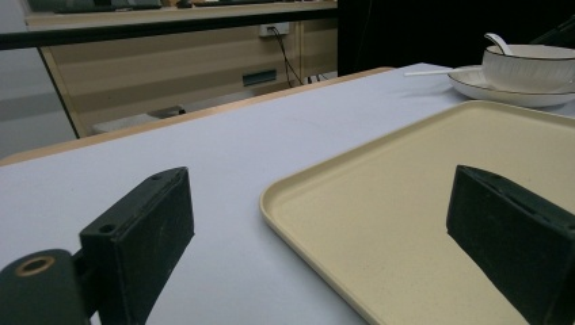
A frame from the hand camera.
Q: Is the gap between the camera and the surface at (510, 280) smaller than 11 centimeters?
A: Yes.
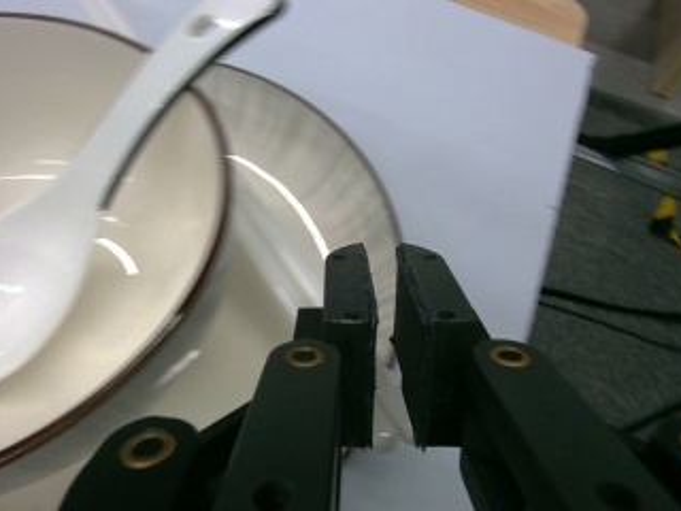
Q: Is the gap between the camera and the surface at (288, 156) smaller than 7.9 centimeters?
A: No.
